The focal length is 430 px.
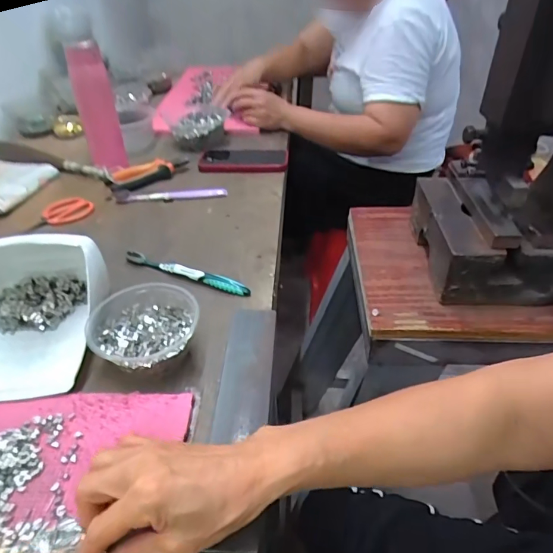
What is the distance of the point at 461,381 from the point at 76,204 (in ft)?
2.04

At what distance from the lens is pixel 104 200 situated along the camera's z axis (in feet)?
2.35

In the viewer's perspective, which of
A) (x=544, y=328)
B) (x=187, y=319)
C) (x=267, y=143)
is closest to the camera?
(x=187, y=319)

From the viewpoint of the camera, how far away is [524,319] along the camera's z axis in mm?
527

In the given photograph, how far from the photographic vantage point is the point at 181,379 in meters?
0.43

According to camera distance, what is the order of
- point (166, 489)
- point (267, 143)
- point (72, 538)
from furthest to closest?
point (267, 143) > point (72, 538) > point (166, 489)

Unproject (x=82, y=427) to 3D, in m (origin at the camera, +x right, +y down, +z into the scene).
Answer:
(-0.169, 0.132, 0.375)

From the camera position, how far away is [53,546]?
0.994 ft

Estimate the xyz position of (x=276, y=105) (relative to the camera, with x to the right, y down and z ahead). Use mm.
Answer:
(1, -360, 907)

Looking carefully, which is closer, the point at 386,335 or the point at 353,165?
the point at 386,335

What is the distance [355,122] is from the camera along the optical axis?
0.93 m

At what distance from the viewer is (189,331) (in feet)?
1.41

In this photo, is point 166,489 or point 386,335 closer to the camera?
point 166,489

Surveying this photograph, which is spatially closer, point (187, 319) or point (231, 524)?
point (231, 524)

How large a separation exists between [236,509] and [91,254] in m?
0.31

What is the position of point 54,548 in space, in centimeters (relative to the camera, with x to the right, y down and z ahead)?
(-15.5, 19.0, 30.1)

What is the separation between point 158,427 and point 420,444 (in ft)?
0.71

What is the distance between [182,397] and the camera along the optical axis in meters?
0.40

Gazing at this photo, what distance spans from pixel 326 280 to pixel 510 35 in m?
0.91

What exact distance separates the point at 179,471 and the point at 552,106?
0.48 m

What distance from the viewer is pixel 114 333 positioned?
17.21 inches

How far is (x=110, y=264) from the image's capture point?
1.922 ft

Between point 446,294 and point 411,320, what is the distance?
58 millimetres
